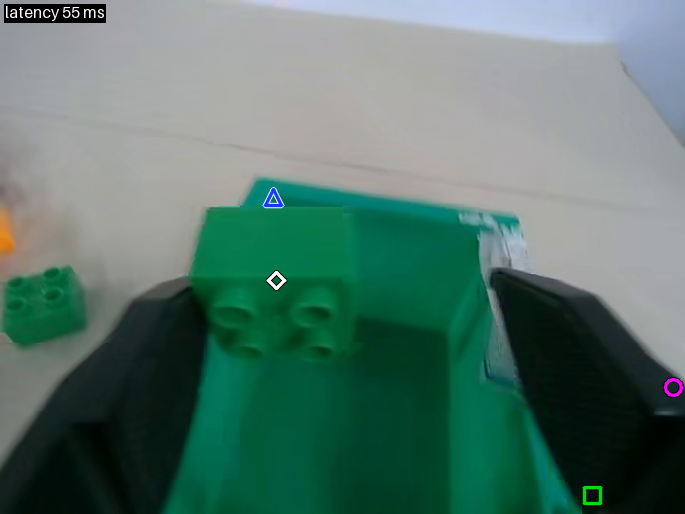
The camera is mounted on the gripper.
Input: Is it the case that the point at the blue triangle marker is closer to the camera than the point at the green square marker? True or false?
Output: False
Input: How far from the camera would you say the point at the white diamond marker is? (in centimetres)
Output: 8.1 cm
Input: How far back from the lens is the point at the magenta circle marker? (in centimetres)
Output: 5.8 cm
